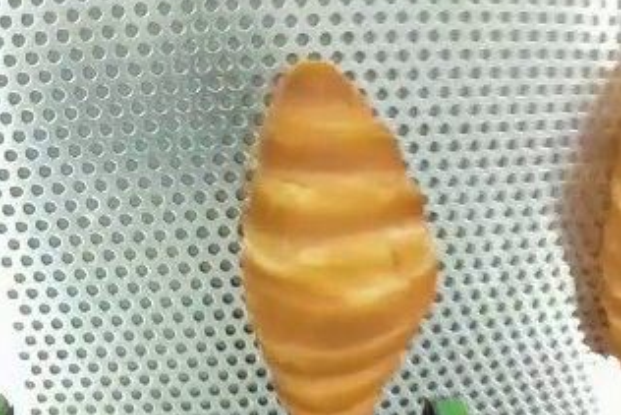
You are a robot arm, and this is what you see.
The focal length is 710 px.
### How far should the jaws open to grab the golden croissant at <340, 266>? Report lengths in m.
0.064 metres

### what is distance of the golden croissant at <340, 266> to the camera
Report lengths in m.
0.222 metres

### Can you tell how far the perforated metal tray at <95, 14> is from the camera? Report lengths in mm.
243 millimetres

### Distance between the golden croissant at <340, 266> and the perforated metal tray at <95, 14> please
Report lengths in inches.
4.8 inches

